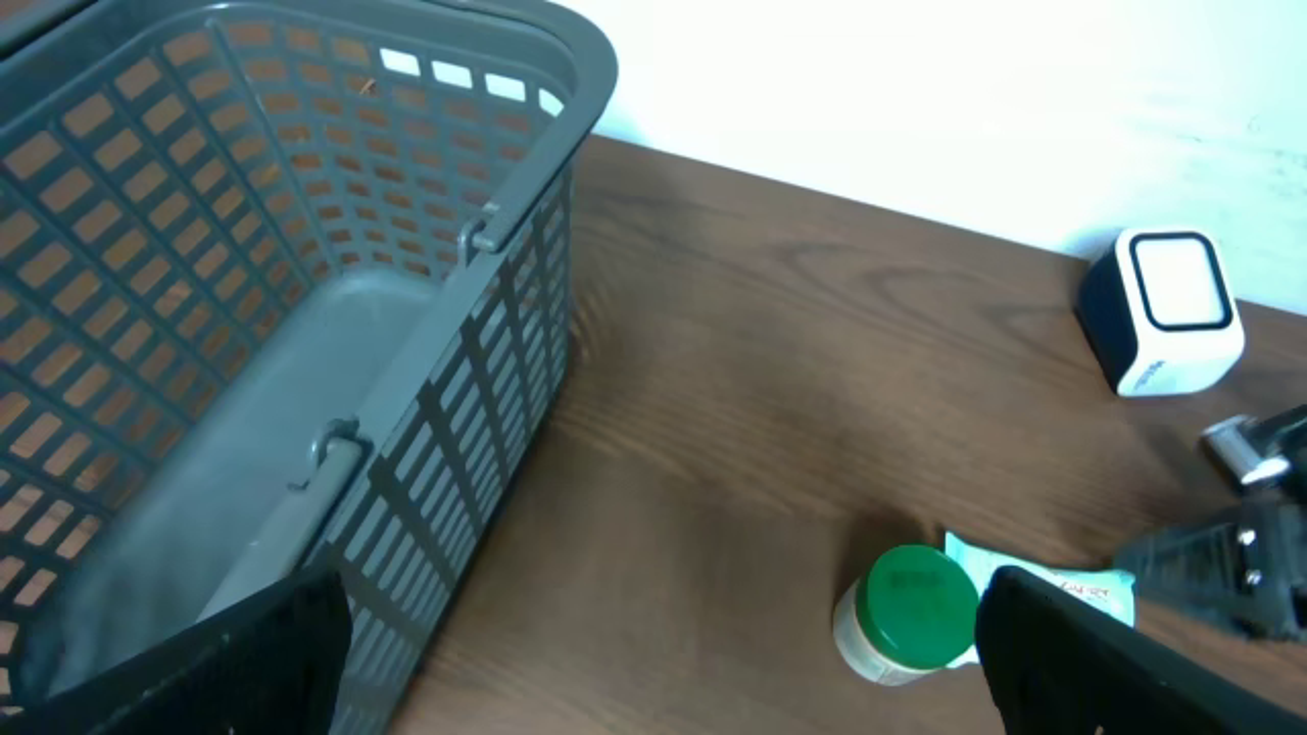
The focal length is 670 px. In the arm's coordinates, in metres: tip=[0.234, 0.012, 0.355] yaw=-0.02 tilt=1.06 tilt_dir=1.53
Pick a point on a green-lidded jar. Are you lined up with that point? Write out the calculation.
Green-lidded jar: pixel (905, 611)
Where the gripper would land, going straight down: below the picture
Offset right in the picture: about 0.153 m
Offset up in the picture: about 0.072 m
Picture right, in the arm's axes = (cos(yaw), sin(yaw)) = (cos(-0.02), sin(-0.02)) = (1.000, -0.020)
Picture up, in the arm's axes = (-sin(yaw), cos(yaw)) = (0.020, 1.000)
Move = offset right * picture right + offset up * picture up = 0.153 * (1.000, -0.020) + 0.072 * (0.020, 1.000) = (0.154, 0.069) m
Target = tip + move = (0.234, 0.012) + (0.154, 0.069) = (0.388, 0.081) m
Length of the move = sqrt(0.154^2 + 0.069^2) = 0.169 m
Lined up (within 0.02 m)? 0.169 >= 0.02, so no
